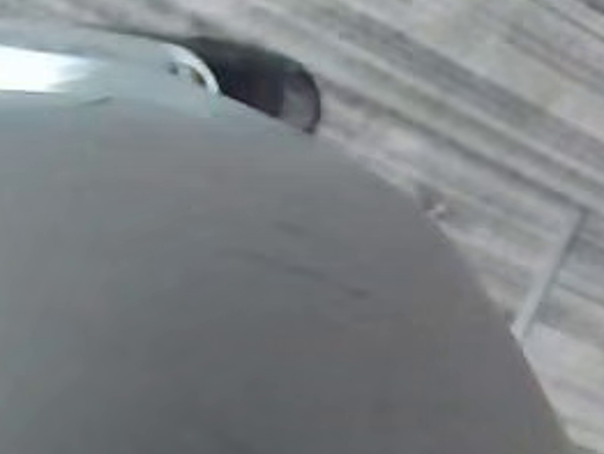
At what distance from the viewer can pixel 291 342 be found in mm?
86

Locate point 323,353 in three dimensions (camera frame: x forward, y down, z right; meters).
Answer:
(0.087, 0.016, 0.003)

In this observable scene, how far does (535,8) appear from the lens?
0.60 metres

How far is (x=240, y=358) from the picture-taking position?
0.261 feet

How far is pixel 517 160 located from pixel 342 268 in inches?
21.38

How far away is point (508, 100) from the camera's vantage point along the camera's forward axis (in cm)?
61.1

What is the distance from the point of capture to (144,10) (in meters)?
0.60

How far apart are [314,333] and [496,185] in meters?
0.55

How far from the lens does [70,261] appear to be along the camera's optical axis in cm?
9.1

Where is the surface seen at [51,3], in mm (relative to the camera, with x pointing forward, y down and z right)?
(600, -164, -182)

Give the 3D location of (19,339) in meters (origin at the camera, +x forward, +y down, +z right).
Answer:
(0.077, 0.012, -0.028)

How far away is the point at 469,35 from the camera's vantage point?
60.6cm

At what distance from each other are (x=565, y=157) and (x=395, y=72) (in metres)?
0.17

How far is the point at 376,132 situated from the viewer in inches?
23.71

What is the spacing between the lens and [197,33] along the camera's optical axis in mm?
598

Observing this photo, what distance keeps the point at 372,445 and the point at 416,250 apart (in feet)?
0.21

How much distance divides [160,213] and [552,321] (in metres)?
0.58

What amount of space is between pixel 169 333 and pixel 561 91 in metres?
0.60
